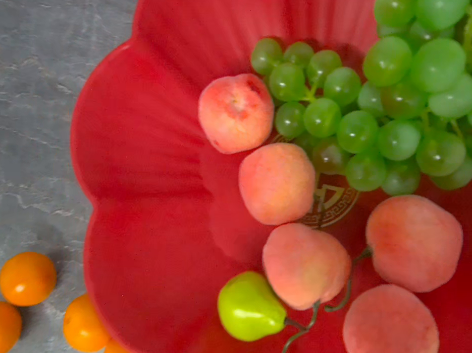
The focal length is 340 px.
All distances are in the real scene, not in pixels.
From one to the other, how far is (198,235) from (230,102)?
0.248 feet

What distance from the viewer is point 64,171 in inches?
9.30

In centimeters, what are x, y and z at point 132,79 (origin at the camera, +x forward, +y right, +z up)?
(19.6, -5.9, 5.1)

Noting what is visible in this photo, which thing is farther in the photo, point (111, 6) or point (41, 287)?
point (111, 6)

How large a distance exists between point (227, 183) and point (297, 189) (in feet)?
0.19

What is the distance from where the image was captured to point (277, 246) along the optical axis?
6.64 inches

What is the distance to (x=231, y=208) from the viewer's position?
8.25 inches

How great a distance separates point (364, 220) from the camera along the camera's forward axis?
19.4cm

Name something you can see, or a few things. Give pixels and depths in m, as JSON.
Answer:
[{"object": "red scalloped fruit bowl", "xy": [218, 0], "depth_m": 0.204}]

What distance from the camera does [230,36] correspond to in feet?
0.70

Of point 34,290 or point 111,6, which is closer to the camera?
point 34,290

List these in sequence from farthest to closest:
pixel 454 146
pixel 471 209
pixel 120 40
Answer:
1. pixel 120 40
2. pixel 471 209
3. pixel 454 146

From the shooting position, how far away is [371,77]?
15.3 centimetres

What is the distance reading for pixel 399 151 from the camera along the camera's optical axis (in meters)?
0.16

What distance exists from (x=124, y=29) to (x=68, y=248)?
149mm

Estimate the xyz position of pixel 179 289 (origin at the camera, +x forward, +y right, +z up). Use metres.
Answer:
(0.180, -0.031, -0.058)

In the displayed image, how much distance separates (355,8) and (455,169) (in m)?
0.10

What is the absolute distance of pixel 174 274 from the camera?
184 millimetres
